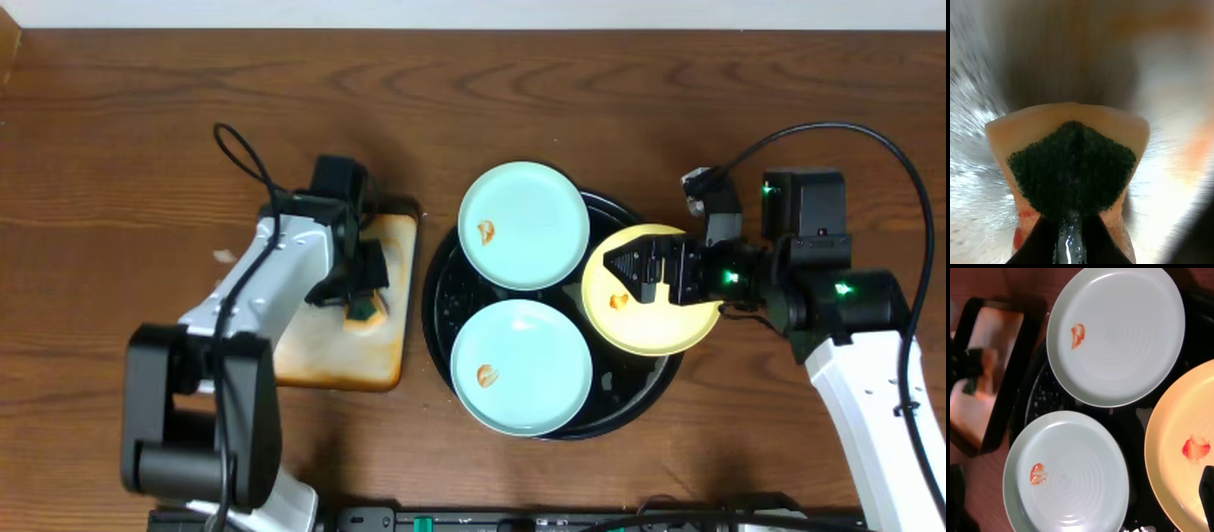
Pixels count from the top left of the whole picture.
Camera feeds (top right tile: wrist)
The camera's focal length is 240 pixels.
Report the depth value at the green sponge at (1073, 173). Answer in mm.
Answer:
82mm, roughly.
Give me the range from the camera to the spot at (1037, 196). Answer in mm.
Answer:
82mm or so.
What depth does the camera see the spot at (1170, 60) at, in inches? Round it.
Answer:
It's roughly 4in from the lens.
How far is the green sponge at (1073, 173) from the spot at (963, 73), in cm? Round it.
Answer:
Straight line: 6cm.
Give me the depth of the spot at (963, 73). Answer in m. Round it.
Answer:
The depth is 0.10m.
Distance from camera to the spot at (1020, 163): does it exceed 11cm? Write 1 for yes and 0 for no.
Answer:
0
